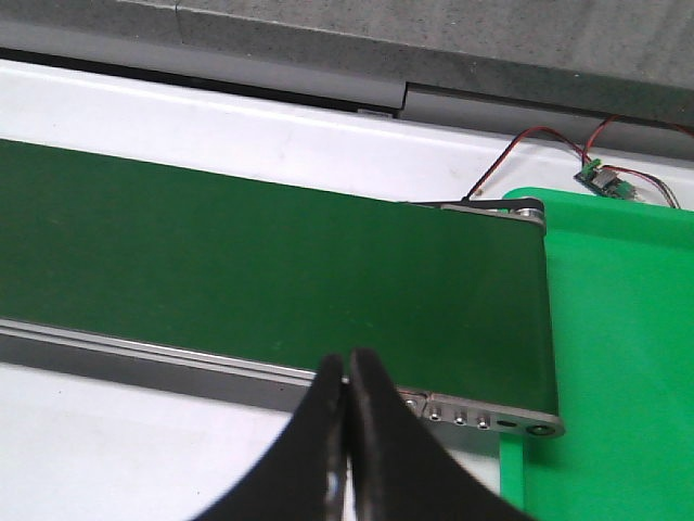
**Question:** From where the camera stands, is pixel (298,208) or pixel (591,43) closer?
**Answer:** Pixel (298,208)

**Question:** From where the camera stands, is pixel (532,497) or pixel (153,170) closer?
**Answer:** Pixel (532,497)

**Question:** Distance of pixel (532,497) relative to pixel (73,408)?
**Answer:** ~30.6 centimeters

